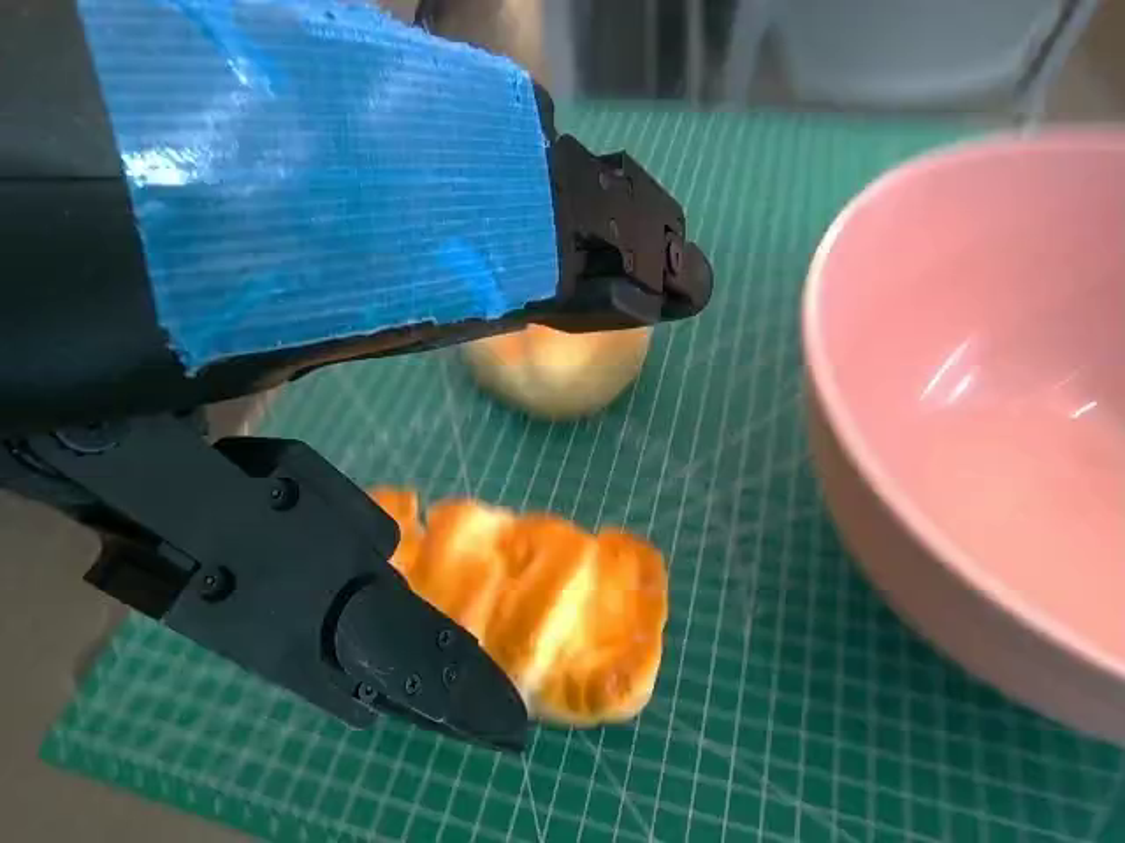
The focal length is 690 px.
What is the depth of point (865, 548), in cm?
16.9
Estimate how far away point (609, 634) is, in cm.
19.4
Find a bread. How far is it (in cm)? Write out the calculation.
Pixel: (559, 376)
Edge pixels: (469, 369), (636, 375)
Apparent size = sqrt((636 - 469)^2 + (375 - 369)^2) = 167 px
Real size: about 6.8 cm
Depth = focal length * real size / apparent size = 690 * 6.8 / 167 = 28.1 cm
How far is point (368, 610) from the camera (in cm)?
8.9
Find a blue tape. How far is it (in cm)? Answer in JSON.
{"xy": [338, 174], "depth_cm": 6.3}
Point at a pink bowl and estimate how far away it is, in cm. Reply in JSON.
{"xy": [962, 325], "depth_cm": 24.7}
